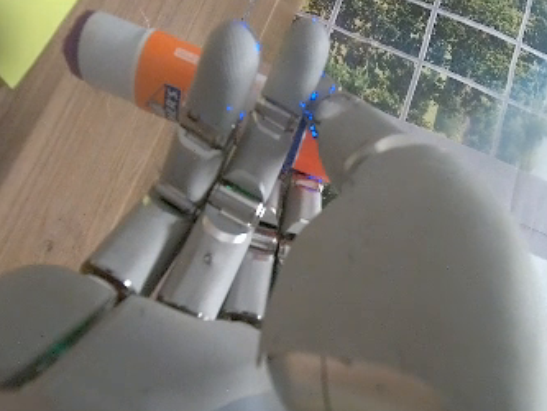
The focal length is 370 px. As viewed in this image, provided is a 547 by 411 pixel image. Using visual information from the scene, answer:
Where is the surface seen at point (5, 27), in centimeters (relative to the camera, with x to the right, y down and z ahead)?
(-10.2, -6.3, 15.9)

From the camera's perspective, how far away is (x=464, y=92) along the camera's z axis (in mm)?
730

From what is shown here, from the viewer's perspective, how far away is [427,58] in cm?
74.7

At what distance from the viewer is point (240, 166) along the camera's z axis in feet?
0.352

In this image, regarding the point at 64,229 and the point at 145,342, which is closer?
the point at 145,342

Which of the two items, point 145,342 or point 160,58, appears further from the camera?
point 160,58

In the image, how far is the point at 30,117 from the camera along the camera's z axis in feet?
0.635

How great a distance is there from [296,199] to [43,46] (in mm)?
134

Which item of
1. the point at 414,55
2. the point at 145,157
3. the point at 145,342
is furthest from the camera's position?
the point at 414,55

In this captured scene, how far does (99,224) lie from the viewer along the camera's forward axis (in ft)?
0.981

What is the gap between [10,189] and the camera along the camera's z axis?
7.83 inches

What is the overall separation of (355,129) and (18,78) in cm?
15.6

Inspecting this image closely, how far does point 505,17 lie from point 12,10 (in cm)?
90.6

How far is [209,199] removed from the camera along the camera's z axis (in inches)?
4.16

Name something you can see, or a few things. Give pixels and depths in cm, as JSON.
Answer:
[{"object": "orange-and-white glue stick", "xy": [119, 48], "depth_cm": 12.6}]

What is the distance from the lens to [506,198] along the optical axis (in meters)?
0.686

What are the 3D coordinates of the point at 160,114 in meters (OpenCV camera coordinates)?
(-0.038, -0.029, 0.134)
